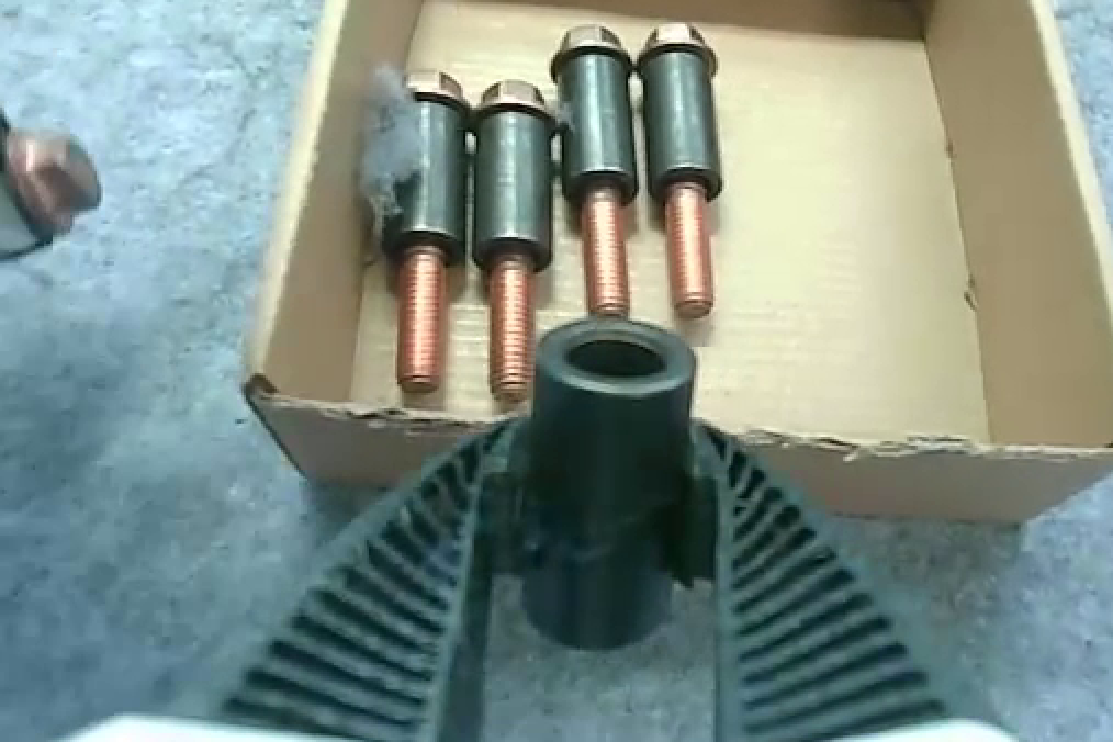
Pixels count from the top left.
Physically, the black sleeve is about 3.8 centimetres in length.
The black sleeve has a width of 2.0 centimetres.
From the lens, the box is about 21.5 centimetres away.
